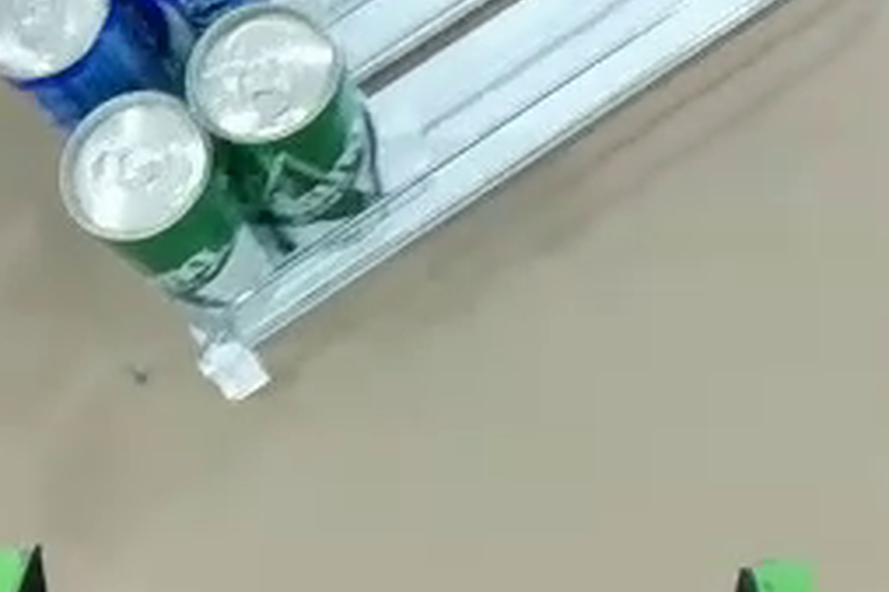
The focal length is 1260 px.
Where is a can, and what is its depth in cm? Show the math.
Position in the image: (141, 183)
Endpoints: (103, 237), (220, 175)
Apparent size = √((220 − 103)² + (237 − 175)²) = 132 px
Real size ≈ 4.5 cm
Depth = focal length × real size ÷ apparent size = 1260 × 4.5 ÷ 132 = 43.0 cm
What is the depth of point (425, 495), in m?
0.51
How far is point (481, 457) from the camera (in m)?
0.52
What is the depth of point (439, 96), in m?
0.55
